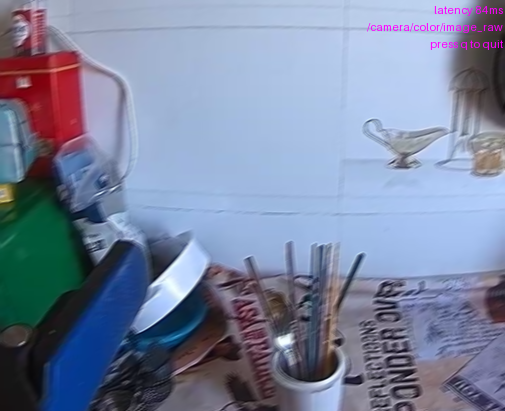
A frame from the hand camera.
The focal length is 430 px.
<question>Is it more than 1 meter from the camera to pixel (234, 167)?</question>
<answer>no</answer>
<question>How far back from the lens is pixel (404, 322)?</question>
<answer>around 0.684 meters</answer>
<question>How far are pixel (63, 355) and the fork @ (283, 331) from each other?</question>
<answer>around 0.468 meters</answer>
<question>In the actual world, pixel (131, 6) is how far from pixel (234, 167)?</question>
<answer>around 0.301 meters</answer>
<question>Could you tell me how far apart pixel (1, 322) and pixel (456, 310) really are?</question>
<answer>around 0.701 meters</answer>
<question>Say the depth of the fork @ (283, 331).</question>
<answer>around 0.527 meters</answer>
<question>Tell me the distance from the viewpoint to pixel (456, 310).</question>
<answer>around 0.689 meters</answer>
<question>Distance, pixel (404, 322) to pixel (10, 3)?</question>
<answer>around 0.873 meters</answer>
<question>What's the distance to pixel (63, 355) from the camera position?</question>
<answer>around 0.083 meters</answer>
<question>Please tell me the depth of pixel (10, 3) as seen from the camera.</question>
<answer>around 0.614 meters</answer>
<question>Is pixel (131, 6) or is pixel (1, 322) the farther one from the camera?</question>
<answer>pixel (131, 6)</answer>
